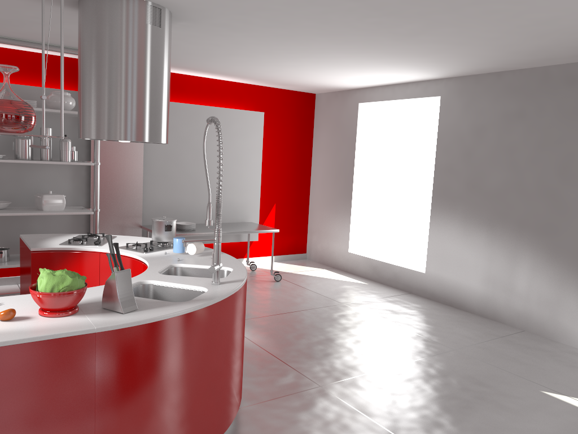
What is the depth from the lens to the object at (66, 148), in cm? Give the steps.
Edge pixels: (65, 135), (65, 161)
Real span parallel to the image plane ≈ 27.1 cm
Apparent span = 161 - 135 = 26 px
Focal length ≈ 500 px
Distance from the camera = focal length · real span / apparent span = 500 · 27.1 / 26 = 521.2 cm
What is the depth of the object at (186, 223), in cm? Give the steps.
Edge pixels: (176, 222), (195, 224)
Real span parallel to the image plane ≈ 22.8 cm
Apparent span = √((195 - 176)² + (224 - 222)²) = 19 px
Distance from the camera = focal length · real span / apparent span = 500 · 22.8 / 19 = 600.0 cm
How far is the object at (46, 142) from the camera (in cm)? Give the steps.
Edge pixels: (46, 127), (45, 160)
Real span parallel to the image plane ≈ 33.7 cm
Apparent span = √((46 - 45)² + (160 - 127)²) = 33 px
Distance from the camera = focal length · real span / apparent span = 500 · 33.7 / 33 = 510.6 cm
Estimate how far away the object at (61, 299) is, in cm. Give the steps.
Edge pixels: (29, 290), (86, 290)
Real span parallel to the image plane ≈ 24.6 cm
Apparent span = 86 - 29 = 57 px
Distance from the camera = focal length · real span / apparent span = 500 · 24.6 / 57 = 215.8 cm
